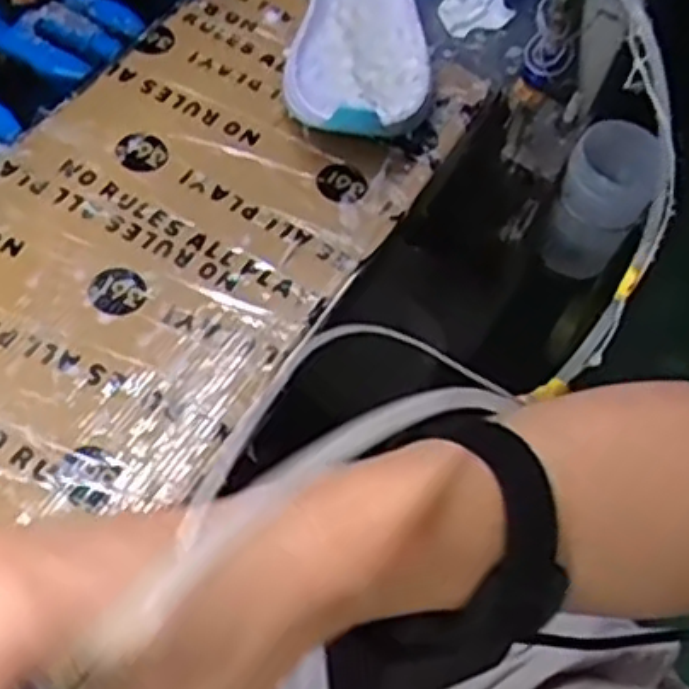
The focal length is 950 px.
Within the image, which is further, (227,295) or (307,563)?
(227,295)

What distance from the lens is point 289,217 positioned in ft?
2.054

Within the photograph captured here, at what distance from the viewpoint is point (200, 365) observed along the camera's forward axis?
1.827ft

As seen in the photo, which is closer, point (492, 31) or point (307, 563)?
point (307, 563)

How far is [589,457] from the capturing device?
0.340 metres

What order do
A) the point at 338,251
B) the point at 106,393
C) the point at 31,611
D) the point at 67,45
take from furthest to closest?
the point at 67,45 → the point at 338,251 → the point at 106,393 → the point at 31,611

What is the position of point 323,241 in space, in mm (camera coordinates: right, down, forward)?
(-14, -67, 618)

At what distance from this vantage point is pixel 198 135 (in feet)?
2.142

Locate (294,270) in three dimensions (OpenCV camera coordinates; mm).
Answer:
(-32, -47, 603)

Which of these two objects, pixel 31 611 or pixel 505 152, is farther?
pixel 505 152

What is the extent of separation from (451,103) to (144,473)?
14.31 inches

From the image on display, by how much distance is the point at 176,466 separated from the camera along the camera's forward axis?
520 millimetres

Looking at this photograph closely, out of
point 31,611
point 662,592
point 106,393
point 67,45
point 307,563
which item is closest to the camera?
point 31,611

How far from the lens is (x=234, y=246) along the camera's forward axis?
608 millimetres

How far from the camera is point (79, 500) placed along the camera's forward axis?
1.663 feet

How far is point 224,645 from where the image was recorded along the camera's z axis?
0.771 feet

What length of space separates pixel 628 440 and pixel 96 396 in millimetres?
310

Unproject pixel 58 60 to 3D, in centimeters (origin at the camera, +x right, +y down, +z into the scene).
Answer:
(-22.2, -22.1, 73.3)

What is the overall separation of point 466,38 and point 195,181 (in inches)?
10.83

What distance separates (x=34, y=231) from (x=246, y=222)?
132 mm

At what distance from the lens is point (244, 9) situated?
735 mm

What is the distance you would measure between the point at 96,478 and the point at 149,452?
3.1 cm

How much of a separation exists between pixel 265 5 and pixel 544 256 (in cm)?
33.5
